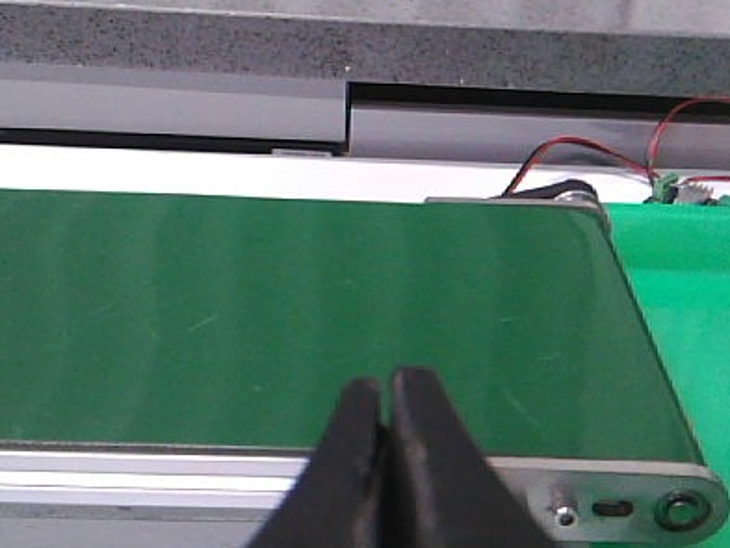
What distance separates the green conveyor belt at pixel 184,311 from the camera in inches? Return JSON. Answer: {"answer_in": 12.5}
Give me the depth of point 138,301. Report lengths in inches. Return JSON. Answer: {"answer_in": 12.7}
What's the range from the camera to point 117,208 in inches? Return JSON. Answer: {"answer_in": 14.6}
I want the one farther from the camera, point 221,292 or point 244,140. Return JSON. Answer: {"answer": "point 244,140"}
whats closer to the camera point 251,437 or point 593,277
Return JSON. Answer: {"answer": "point 251,437"}
